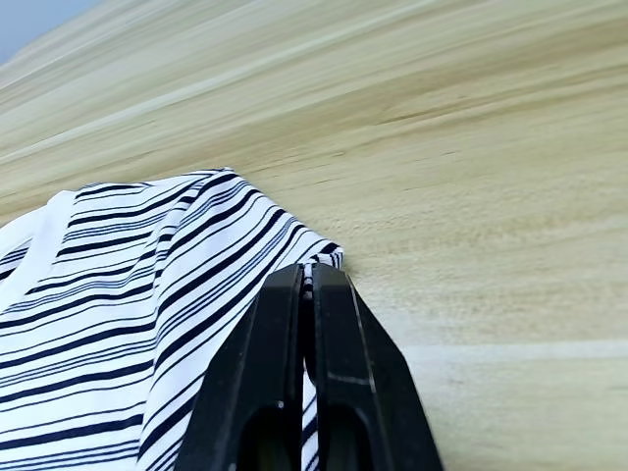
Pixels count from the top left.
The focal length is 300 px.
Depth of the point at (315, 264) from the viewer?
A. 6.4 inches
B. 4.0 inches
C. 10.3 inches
B

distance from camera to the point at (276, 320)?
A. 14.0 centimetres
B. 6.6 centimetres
B

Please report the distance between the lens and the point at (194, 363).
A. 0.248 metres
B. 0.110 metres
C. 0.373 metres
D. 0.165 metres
B

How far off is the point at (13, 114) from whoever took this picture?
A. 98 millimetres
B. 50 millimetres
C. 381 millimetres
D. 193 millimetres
C

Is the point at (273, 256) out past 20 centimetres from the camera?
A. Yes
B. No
B

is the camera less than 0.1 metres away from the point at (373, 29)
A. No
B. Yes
A

